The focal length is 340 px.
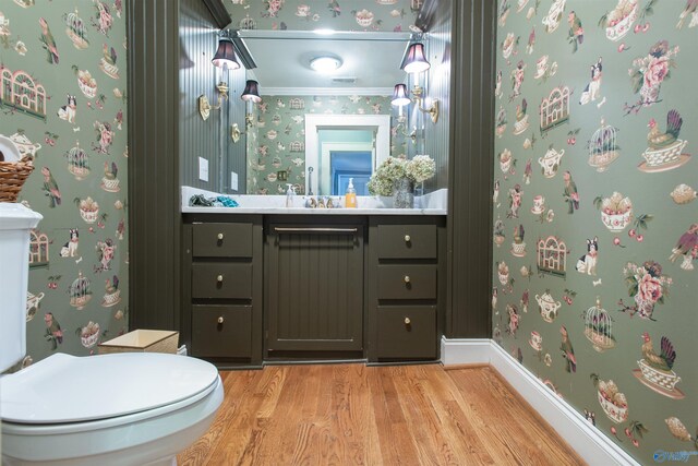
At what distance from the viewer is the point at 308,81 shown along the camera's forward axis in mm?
2287

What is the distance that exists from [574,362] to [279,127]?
203 cm

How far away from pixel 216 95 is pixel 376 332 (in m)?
1.79

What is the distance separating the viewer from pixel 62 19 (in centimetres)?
128

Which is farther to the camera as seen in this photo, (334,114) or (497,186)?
(334,114)

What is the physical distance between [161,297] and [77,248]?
46cm

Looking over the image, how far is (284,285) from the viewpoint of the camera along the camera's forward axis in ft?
6.02

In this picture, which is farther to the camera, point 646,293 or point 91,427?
point 646,293

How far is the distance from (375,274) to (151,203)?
120cm

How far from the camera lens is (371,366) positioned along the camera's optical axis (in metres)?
1.84

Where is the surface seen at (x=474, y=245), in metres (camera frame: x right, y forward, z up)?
(0.66, 1.81, -0.06)

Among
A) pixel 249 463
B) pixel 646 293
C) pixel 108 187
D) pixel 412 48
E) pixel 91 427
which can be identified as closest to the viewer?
pixel 91 427

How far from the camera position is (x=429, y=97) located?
2.19m

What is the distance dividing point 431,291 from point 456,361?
0.39 m

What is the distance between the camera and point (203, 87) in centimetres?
204

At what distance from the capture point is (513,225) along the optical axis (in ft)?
5.17

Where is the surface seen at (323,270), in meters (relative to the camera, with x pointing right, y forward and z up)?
(-0.14, 1.84, -0.20)

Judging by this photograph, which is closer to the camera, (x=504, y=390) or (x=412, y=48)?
(x=504, y=390)

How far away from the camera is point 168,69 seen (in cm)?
172

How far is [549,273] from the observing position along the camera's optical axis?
1300 mm

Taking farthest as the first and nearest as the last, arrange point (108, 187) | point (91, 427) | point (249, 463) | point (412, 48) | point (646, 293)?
point (412, 48) > point (108, 187) > point (249, 463) > point (646, 293) > point (91, 427)

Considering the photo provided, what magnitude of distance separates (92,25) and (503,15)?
1868mm

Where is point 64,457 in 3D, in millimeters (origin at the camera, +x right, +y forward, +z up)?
(-523, 634, -414)
